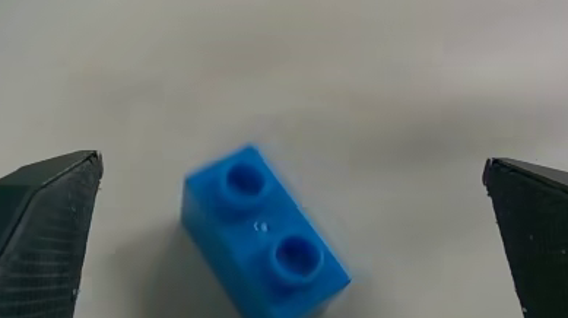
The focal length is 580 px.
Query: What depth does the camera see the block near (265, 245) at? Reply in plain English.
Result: The block near (265, 245) sits 11.1 centimetres from the camera.
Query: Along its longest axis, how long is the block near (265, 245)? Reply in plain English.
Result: The longest visible dimension of the block near (265, 245) is 3.5 centimetres.
